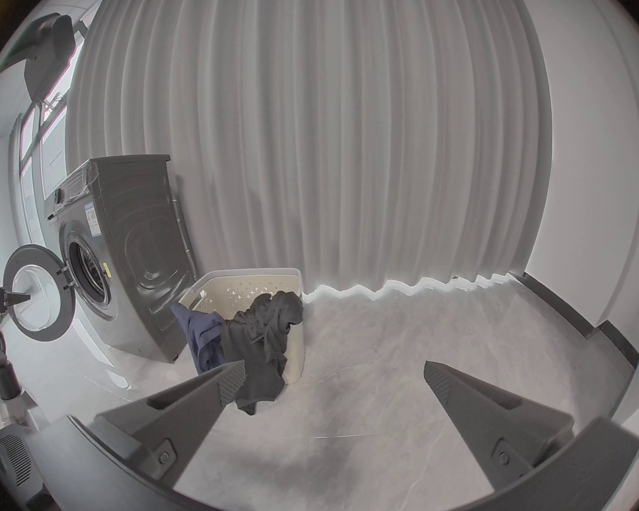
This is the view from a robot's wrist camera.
**Question:** What is the distance between the camera and point x=393, y=157, in cm? A rough figure will do.
**Answer:** 81 cm

**Question:** What is the distance between the camera and point x=236, y=318, in cm? A rough figure will do.
**Answer:** 47 cm

**Question:** What is the distance between the camera and point x=459, y=256, in cm? A rough figure will do.
**Answer:** 103 cm

**Question:** What is the distance between the camera and point x=328, y=324, in cm? A rough figure will do.
**Answer:** 90 cm

